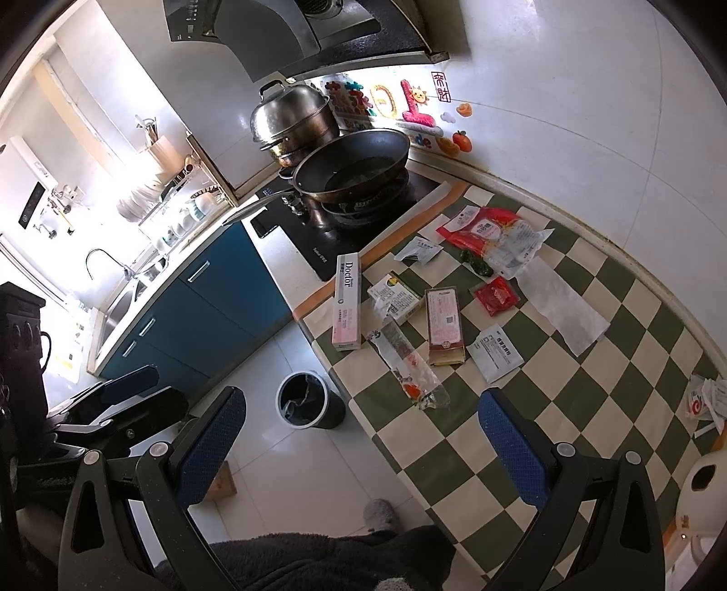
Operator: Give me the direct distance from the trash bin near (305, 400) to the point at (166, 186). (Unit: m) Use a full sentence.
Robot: Measured in 3D, the distance from the trash bin near (305, 400) to the point at (166, 186) is 1.11 m.
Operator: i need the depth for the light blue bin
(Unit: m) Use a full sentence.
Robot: No light blue bin in view, so I can't say.
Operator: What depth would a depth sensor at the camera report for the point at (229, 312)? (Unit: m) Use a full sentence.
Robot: The z-distance from the camera to the point at (229, 312) is 1.33 m.
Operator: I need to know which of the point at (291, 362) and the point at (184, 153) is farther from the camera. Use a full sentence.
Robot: Checking the point at (291, 362) against the point at (184, 153), the farther from the camera turns out to be the point at (291, 362).
